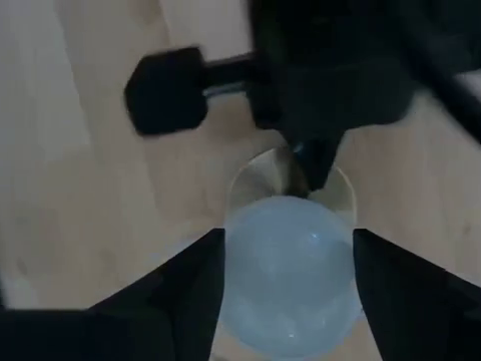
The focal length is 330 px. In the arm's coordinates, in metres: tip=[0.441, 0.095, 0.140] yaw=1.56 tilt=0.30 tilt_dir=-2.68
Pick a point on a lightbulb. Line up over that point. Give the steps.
Lightbulb: at (285, 276)
Going straight down, the gripper lands at: (289, 237)
Gap right in the image ≈ -0.001 m
Gap up in the image ≈ -0.013 m
Image right, in the arm's axes = (cos(yaw), sin(yaw)) = (cos(1.56), sin(1.56)) = (0.011, 1.000)
Image up, in the arm's axes = (-sin(yaw), cos(yaw)) = (-1.000, 0.011)
Move = gap right × image right + gap up × image up = -0.001 × (0.011, 1.000) + (-0.013) × (-1.000, 0.011) = (0.013, -0.001) m
Goal = tip + move = (0.441, 0.095) + (0.013, -0.001) = (0.454, 0.094) m
Distance to move = √(0.013² + (-0.001)²) = 0.013 m
Lined up already (within 0.02 m)? 0.013 < 0.02, so yes
